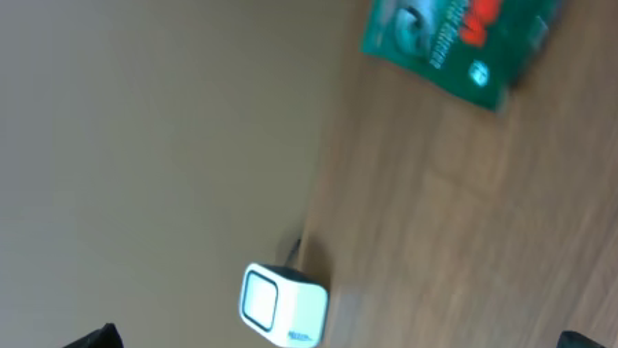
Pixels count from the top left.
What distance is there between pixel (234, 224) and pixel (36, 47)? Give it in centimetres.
I get 34.2cm.
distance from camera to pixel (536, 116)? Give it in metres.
About 0.310m.
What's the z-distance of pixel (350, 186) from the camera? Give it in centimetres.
I'd say 58.6cm.
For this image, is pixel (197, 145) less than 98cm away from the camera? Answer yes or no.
Yes.
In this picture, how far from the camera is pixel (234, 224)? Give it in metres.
I'd estimate 0.690m.
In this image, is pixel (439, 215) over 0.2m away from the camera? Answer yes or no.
Yes.
